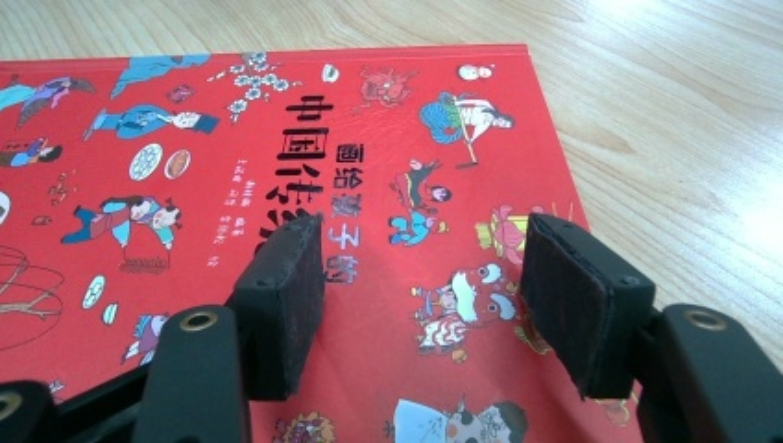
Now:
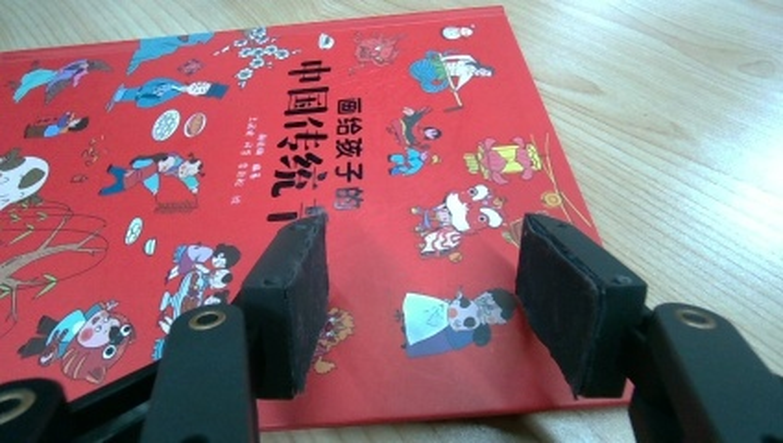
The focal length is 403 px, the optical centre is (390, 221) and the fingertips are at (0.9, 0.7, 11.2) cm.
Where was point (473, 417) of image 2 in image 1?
out of view
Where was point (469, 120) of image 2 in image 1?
[484, 181]
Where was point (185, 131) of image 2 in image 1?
[166, 171]
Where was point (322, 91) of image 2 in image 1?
[321, 133]
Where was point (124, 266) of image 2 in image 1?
[77, 337]
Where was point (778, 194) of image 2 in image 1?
out of view
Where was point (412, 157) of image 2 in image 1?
[416, 223]
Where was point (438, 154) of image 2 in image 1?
[446, 220]
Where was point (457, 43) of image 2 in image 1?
[474, 85]
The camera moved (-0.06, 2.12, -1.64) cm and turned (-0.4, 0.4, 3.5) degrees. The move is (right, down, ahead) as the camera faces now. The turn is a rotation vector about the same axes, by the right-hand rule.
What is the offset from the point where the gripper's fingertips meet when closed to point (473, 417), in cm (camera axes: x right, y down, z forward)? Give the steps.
Same point in image 1: out of view, so can't triangulate
Estimated depth ≈ 10.0 cm
Right of the camera = (x − centre x) × depth / focal length = (473 − 390) × 10.0 / 403 = 2.1 cm
Down from the camera = (y − centre y) × depth / focal length = (417 − 221) × 10.0 / 403 = 4.9 cm
Offset = (right, down, depth) − fingertips = (2.1, 4.9, 10.0) − (0.9, 0.7, 11.2) = (1.2, 4.2, -1.2) cm
Would the fingertips close on that exact spot? no
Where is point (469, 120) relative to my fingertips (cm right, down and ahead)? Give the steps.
Same point in image 1: (484, 181)
Lens distortion: small
With the camera's turn undone = (484, 181) rotated by (0.4, -0.4, -3.5) degrees = (478, 173)
Shift in y = 173 − 120 = 53 px
Pixels from centre = 173 − 221 = -48 px
Depth = (focal length × move down − pixels from centre × move ahead) / shift = (403 × 2.12 − (-48) × (-1.64)) / 53 = (854.36 − 78.72) / 53 = 775.64 / 53 = 14.6 cm
Right of the camera = (x − centre x) × depth / focal length = (469 − 390) × 14.6 / 403 = 2.9 cm
Down from the camera = (y − centre y) × depth / focal length = (120 − 221) × 14.6 / 403 = -3.7 cm
Offset = (right, down, depth) − fingertips = (2.9, -3.7, 14.6) − (0.9, 0.7, 11.2) = (2.0, -4.4, 3.4) cm
Would the fingertips close on that exact spot? no
